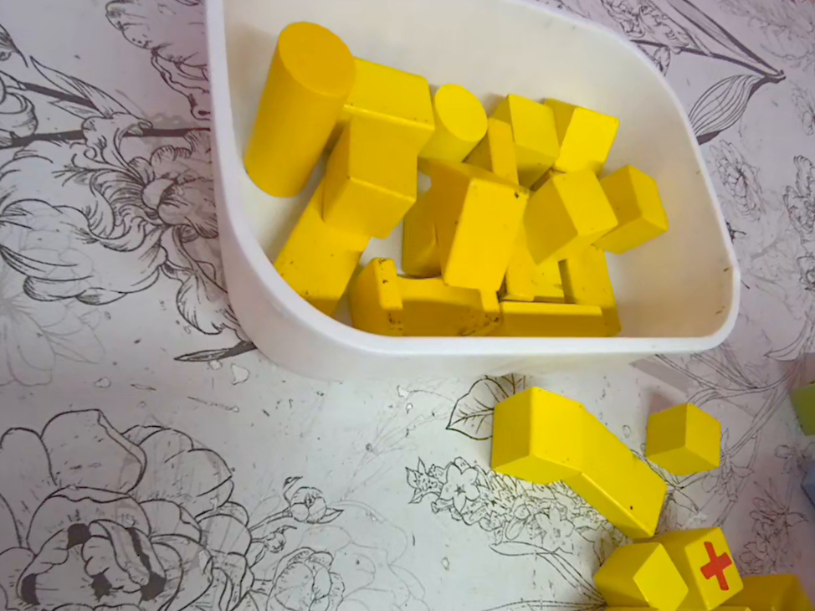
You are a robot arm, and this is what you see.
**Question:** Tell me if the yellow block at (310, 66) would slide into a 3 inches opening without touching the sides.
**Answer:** yes

